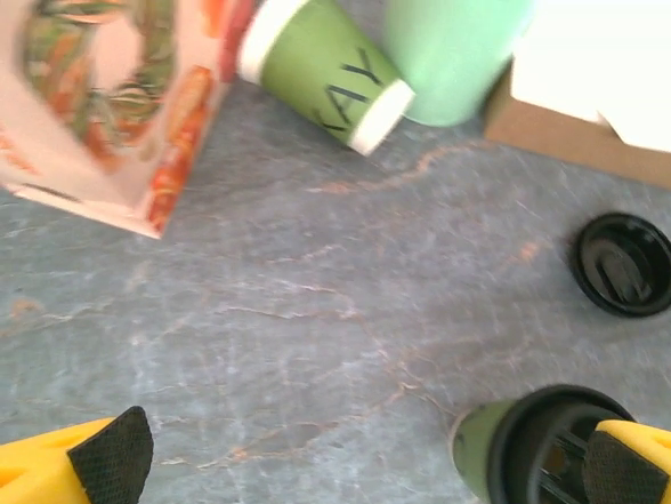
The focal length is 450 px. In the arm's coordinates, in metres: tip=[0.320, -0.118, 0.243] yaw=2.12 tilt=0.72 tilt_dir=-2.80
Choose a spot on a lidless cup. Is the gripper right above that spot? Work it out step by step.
Lidless cup: pixel (326, 74)
Spot straight below the gripper: (310, 406)
Error right in the image ≈ 0.004 m
Error up in the image ≈ 0.221 m
Image right, in the arm's axes = (cos(yaw), sin(yaw)) = (cos(2.12), sin(2.12)) = (-0.522, 0.853)
Image up, in the arm's axes = (-sin(yaw), cos(yaw)) = (-0.853, -0.522)
Move = error right * image right + error up * image up = 0.004 * (-0.522, 0.853) + 0.221 * (-0.853, -0.522) = (-0.191, -0.112) m
New position = tip + move = (0.320, -0.118) + (-0.191, -0.112) = (0.129, -0.230) m
Length of the move = sqrt((-0.191)^2 + (-0.112)^2) = 0.221 m
Lined up (within 0.02 m)? 0.221 >= 0.02, so no
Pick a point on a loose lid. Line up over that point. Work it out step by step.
Loose lid: pixel (628, 264)
Spot straight below the gripper: (310, 406)
Error right in the image ≈ 0.264 m
Error up in the image ≈ 0.112 m
Image right, in the arm's axes = (cos(yaw), sin(yaw)) = (cos(2.12), sin(2.12)) = (-0.522, 0.853)
Image up, in the arm's axes = (-sin(yaw), cos(yaw)) = (-0.853, -0.522)
Move = error right * image right + error up * image up = 0.264 * (-0.522, 0.853) + 0.112 * (-0.853, -0.522) = (-0.233, 0.167) m
New position = tip + move = (0.320, -0.118) + (-0.233, 0.167) = (0.087, 0.049) m
Length of the move = sqrt((-0.233)^2 + 0.167^2) = 0.287 m
Lined up to begin with (within 0.02 m)? 0.287 >= 0.02, so no
